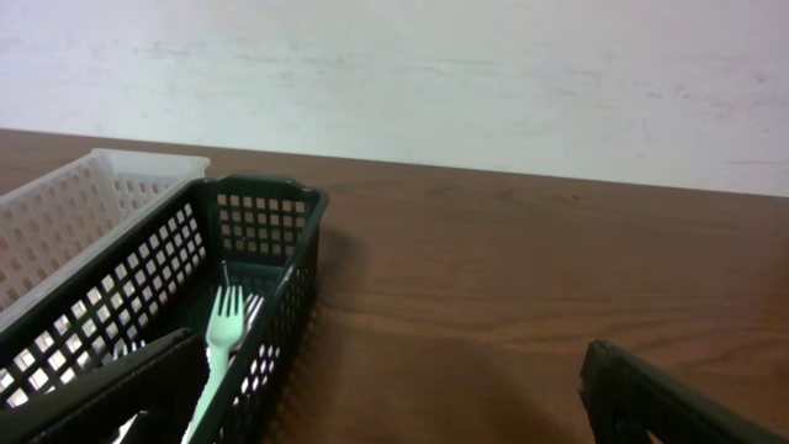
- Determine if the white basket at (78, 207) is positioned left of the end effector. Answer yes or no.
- Yes.
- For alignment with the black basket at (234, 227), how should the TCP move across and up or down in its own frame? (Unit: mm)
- Left 146 millimetres, down 88 millimetres.
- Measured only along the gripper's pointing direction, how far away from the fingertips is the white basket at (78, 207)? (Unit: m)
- 0.253 metres.
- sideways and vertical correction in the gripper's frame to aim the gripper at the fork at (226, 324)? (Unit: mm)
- Left 127 millimetres, down 129 millimetres.
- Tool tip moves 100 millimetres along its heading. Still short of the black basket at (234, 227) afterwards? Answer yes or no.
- Yes.
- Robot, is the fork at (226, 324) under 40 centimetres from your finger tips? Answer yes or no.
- Yes.
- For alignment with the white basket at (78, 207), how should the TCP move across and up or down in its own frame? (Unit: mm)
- Left 282 millimetres, down 66 millimetres.
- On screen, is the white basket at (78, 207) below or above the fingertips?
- Above.
